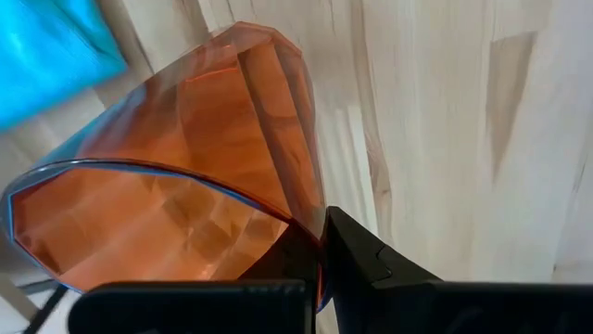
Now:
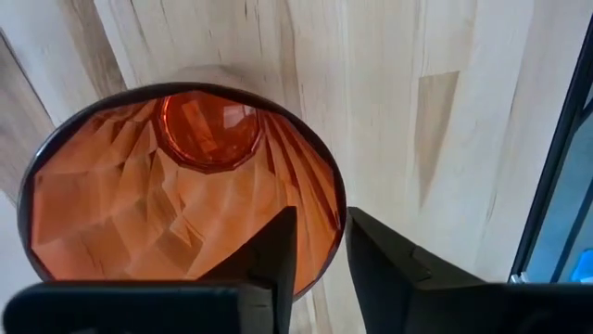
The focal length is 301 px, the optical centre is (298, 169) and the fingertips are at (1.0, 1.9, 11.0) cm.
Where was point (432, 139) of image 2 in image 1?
[505, 106]
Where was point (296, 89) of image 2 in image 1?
[366, 68]
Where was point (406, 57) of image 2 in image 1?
[475, 21]
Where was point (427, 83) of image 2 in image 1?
[499, 47]
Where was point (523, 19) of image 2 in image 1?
out of view
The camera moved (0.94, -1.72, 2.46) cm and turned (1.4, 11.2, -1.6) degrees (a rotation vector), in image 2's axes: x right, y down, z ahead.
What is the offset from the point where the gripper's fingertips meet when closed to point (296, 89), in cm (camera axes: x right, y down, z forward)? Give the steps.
Same point in image 1: (366, 68)
Lens distortion: small
Corrected for the turn = (366, 68) rotated by (-1.4, -11.2, 1.6) degrees = (308, 80)
Shift in x = 308 - 296 = 12 px
Pixels from centre = 308 - 298 = 10 px
Depth = (focal length * move right - pixels from centre * move ahead) / shift = (301 * 0.94 - 10 * 2.46) / 12 = (282.94 - 24.6) / 12 = 258.34 / 12 = 21.5 cm
Right of the camera = (x - centre x) * depth / focal length = (296 - 298) * 21.5 / 301 = -0.1 cm
Down from the camera = (y - centre y) * depth / focal length = (89 - 169) * 21.5 / 301 = -5.7 cm
From the fingertips = (right, down, depth) - fingertips = (-0.1, -5.7, 21.5) - (1.0, 1.9, 11.0) = (-1.1, -7.6, 10.5) cm
Between the fingers? no
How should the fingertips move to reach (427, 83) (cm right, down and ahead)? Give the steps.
Same point in image 1: (499, 47)
Lens distortion: small, but the point shifts too little to triangulate reliably
Estimated depth: about 22.6 cm
Right of the camera = (x - centre x) * depth / focal length = (427 - 298) * 22.6 / 301 = 9.7 cm
Down from the camera = (y - centre y) * depth / focal length = (83 - 169) * 22.6 / 301 = -6.5 cm
From the fingertips = (right, down, depth) - fingertips = (9.7, -6.5, 22.6) - (1.0, 1.9, 11.0) = (8.7, -8.4, 11.6) cm
Between the fingers? no
